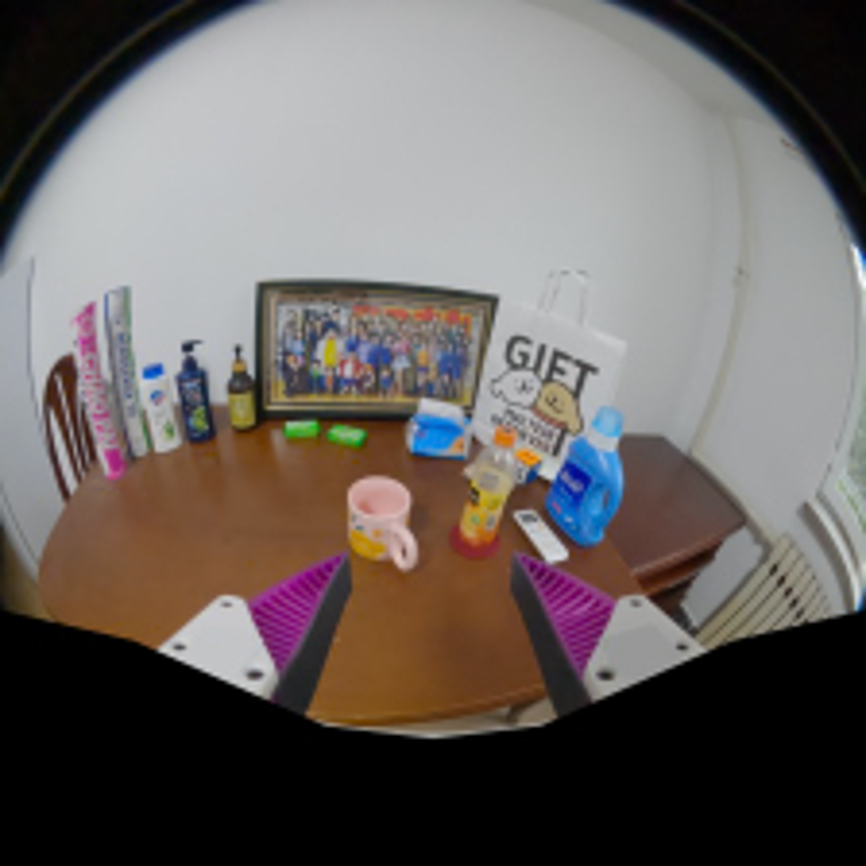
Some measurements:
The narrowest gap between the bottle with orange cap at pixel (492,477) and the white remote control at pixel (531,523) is 7 cm.
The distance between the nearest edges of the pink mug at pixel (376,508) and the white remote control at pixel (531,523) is 21 cm.
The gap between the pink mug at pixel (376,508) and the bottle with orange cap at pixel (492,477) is 8 cm.
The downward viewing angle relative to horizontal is 29°.
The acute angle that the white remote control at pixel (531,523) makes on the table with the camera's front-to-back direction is 23°.
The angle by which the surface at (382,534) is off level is 88°.
